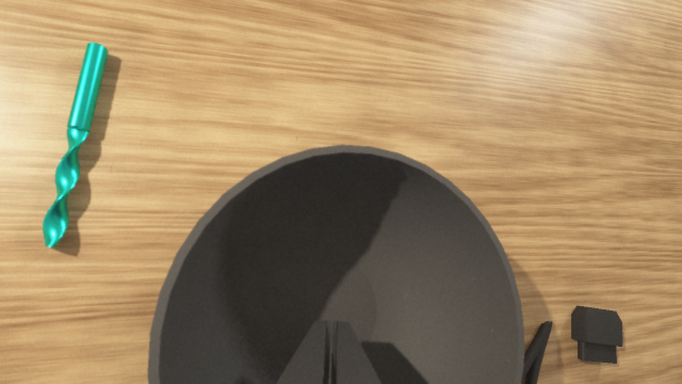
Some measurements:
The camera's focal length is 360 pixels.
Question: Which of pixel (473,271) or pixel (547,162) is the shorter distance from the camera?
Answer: Pixel (473,271).

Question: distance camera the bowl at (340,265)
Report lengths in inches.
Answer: Around 7.3 in.

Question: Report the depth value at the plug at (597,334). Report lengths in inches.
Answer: Around 8.5 in.

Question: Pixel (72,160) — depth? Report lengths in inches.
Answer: Around 6.2 in.

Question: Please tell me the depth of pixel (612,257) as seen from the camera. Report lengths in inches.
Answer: Around 9.7 in.

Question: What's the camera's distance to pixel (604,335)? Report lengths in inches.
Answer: Around 8.6 in.

